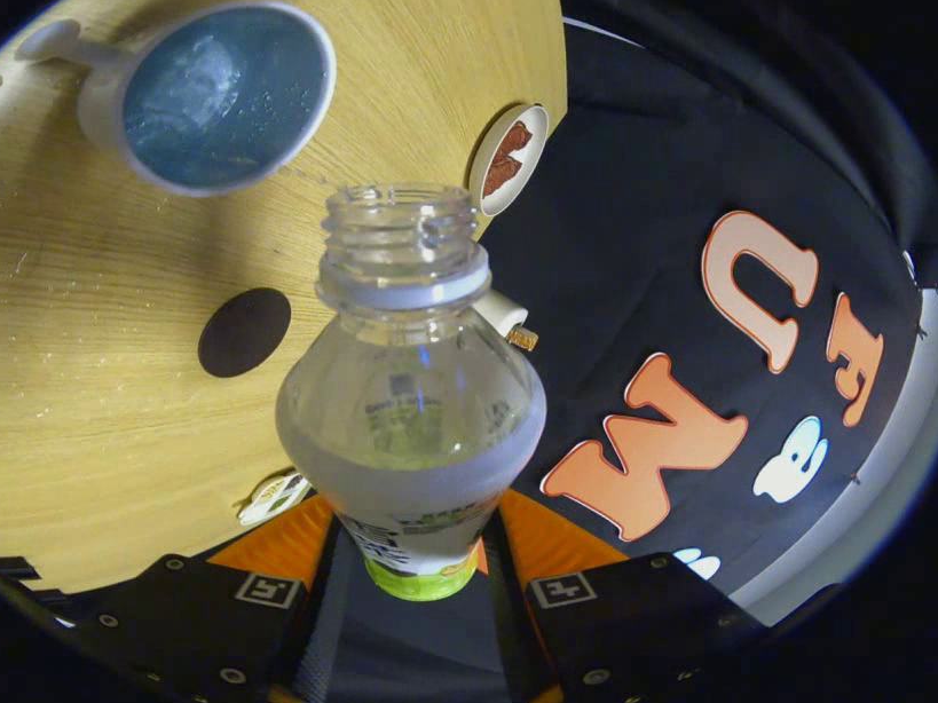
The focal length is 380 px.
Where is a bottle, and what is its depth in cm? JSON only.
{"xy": [411, 408], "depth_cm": 7.3}
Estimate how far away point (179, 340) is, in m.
0.26
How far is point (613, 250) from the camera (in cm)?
60.6
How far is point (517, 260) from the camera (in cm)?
65.6
